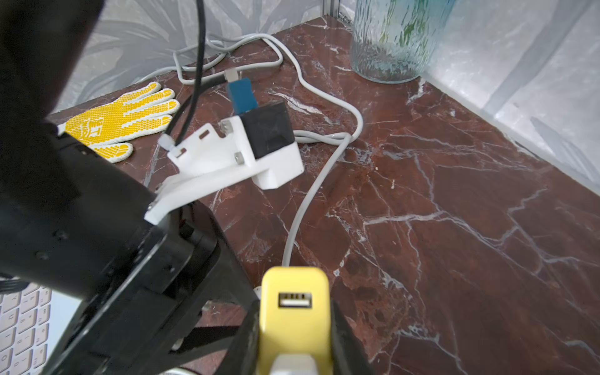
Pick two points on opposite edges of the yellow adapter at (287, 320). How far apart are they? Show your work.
Real size ≈ 2.5 cm
Edge pixels: (259, 320), (330, 320)
Size in the image = 330 − 259 = 71 px
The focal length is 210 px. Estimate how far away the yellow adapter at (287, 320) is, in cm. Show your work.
Distance from the camera = focal length × real size ÷ size in the image = 210 × 2.5 ÷ 71 = 7.4 cm
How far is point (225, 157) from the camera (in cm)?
11.6
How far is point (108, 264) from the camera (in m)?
0.094
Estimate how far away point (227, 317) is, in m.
0.184
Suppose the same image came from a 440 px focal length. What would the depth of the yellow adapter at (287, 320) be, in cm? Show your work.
Distance from the camera = focal length × real size ÷ size in the image = 440 × 2.5 ÷ 71 = 15.5 cm
